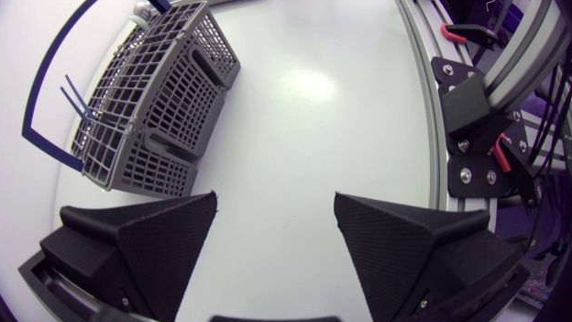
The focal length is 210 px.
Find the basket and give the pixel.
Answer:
[155, 95]

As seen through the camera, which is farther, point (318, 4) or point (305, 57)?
point (318, 4)

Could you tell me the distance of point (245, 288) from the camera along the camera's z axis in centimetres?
19.8

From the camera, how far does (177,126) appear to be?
19.7 cm

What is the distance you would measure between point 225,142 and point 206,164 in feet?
0.121

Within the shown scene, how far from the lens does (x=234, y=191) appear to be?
0.755 ft

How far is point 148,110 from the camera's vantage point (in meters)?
0.152

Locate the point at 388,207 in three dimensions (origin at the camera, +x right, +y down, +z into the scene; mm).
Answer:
(37, 18, 68)

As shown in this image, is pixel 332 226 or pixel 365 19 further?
pixel 365 19

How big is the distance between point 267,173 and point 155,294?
18.3 cm

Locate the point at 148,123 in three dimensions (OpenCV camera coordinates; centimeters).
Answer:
(-12.7, -3.2, 15.9)

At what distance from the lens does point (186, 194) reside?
0.758 ft

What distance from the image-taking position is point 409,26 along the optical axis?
231mm

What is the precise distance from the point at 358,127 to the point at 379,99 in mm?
46

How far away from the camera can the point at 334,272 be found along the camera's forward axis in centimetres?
18.7

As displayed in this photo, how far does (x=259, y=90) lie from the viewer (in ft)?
0.849

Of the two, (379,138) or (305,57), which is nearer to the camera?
(379,138)

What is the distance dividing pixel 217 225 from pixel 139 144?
124 millimetres
